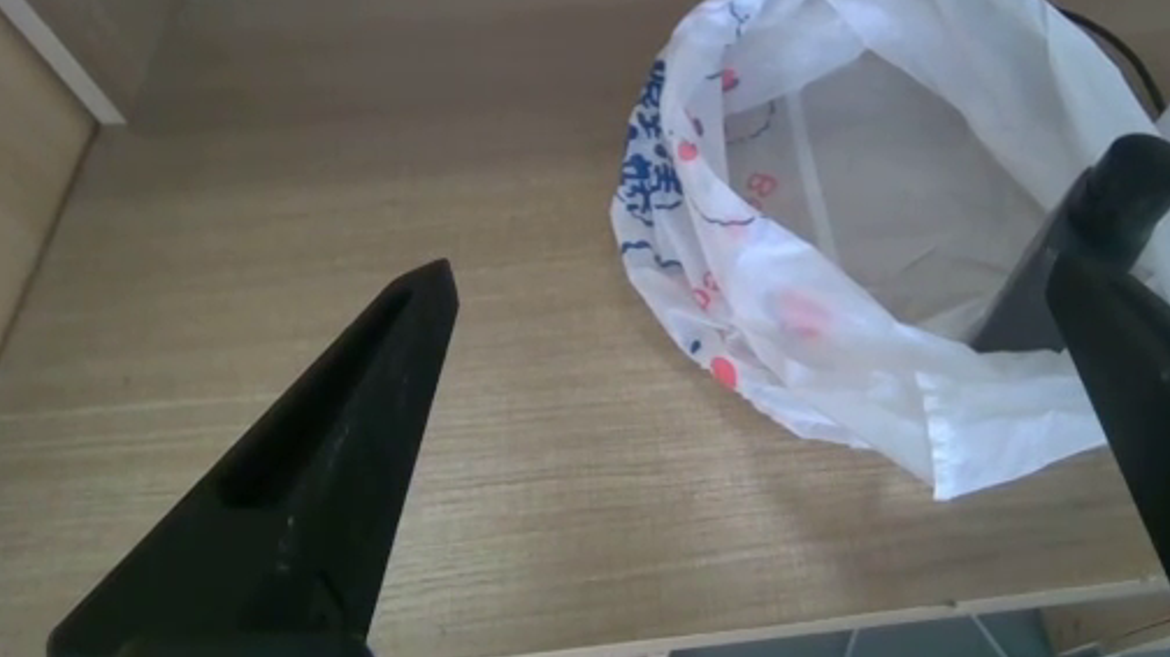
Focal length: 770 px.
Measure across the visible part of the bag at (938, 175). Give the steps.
Real size ~ 23.4 cm
Endpoints: (750, 398), (1068, 22)
Size in the image = sqrt((1068 - 750)**2 + (398 - 22)**2) = 492 px
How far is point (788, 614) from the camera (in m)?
0.313
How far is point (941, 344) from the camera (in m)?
0.294
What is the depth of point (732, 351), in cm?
33.8
